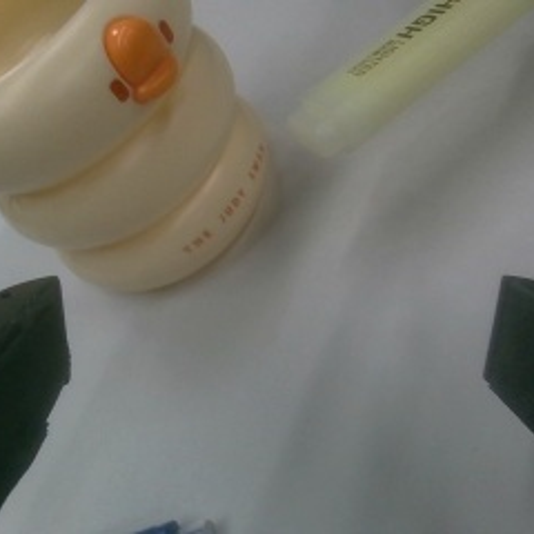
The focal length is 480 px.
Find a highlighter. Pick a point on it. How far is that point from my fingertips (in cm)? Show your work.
Where the fingertips would meet: pixel (268, 299), depth ≈ 11.4 cm
Highlighter: pixel (370, 90), depth ≈ 13.2 cm
Forward = object depth - fingertip depth = 13.2 - 11.4 = 1.8 cm
Right of the fingertips ≈ 3.0 cm
Down from the fingertips ≈ -5.6 cm
Total distance = √(forward² + right² + down²) = √(1.8² + 3.0² + (-5.6)²) = 6.6 cm
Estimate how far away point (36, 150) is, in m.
0.132
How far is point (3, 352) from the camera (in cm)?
7.0
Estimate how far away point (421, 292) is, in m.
0.151
